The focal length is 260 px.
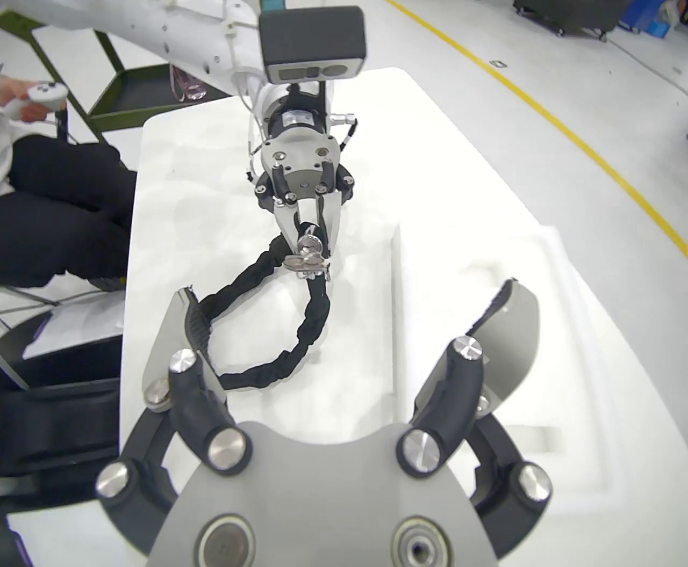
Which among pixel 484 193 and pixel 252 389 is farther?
pixel 484 193

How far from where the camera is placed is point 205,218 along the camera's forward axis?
1.314 ft

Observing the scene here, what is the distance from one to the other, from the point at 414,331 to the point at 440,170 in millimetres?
308

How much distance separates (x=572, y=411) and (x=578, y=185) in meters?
1.65

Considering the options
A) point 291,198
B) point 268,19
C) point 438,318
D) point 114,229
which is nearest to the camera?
point 268,19

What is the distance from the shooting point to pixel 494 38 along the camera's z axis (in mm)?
2123

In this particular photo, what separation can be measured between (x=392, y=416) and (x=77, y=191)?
0.76 meters

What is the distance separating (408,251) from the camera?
0.31 m

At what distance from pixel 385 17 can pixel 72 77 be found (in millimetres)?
2801

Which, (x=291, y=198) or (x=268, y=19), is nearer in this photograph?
(x=268, y=19)

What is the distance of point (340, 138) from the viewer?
47.4cm

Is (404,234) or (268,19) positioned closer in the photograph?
(268,19)

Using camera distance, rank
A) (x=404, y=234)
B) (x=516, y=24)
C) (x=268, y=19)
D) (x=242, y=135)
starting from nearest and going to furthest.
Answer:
1. (x=268, y=19)
2. (x=404, y=234)
3. (x=242, y=135)
4. (x=516, y=24)

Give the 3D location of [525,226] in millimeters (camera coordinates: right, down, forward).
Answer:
(253, -65, 323)

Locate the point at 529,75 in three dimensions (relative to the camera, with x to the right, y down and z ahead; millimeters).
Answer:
(1542, -1578, 1819)

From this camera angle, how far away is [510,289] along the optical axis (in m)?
0.09

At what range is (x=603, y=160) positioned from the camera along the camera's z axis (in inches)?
54.39

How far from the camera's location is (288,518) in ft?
0.16

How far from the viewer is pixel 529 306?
0.269 ft

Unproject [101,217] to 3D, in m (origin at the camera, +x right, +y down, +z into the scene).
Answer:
(-0.512, -0.131, 0.546)

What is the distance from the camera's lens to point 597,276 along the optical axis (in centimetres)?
103.7

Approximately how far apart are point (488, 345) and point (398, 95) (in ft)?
2.06

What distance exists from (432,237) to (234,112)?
1.614ft
